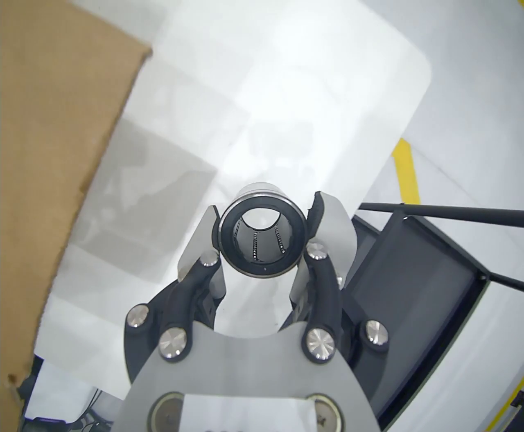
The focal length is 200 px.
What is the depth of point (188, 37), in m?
0.195
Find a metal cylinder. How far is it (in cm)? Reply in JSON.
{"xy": [275, 246], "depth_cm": 12.0}
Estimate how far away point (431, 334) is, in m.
0.507
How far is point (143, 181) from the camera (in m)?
0.214
